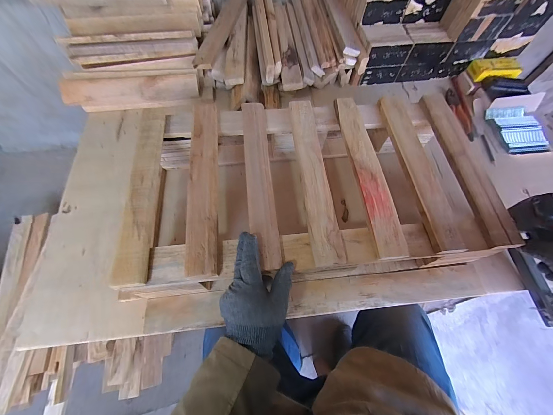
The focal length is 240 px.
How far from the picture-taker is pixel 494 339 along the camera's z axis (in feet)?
3.19

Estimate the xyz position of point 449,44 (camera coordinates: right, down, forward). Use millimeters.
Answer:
(462, -437, 650)

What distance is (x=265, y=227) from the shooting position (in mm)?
388

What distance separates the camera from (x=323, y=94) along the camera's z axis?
72.9 cm

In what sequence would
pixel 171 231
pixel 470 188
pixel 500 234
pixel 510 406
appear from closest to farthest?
pixel 500 234 < pixel 470 188 < pixel 171 231 < pixel 510 406

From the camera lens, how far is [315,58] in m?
0.69

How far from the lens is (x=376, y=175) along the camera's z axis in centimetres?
44.7

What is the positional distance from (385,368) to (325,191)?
1.216ft

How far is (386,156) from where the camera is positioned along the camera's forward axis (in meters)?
0.61

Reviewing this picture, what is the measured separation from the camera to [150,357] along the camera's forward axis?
2.592 ft

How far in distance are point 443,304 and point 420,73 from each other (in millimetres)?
912

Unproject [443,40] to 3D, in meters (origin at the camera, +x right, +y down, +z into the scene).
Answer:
(0.439, -0.440, 0.639)

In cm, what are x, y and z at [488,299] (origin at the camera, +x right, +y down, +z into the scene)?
(90.1, 39.3, 103.3)

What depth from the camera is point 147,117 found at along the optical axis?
479 mm

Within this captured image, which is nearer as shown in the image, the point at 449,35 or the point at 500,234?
the point at 500,234

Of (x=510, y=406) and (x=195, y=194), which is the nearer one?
(x=195, y=194)

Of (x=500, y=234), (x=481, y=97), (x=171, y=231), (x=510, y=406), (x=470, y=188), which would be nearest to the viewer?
(x=500, y=234)

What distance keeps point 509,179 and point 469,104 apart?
248 mm

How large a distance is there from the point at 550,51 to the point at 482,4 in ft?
2.80

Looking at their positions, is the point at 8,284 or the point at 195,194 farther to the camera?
the point at 8,284

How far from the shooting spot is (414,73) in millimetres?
725

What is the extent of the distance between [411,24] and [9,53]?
4.562ft

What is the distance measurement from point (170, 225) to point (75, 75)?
49.3 centimetres
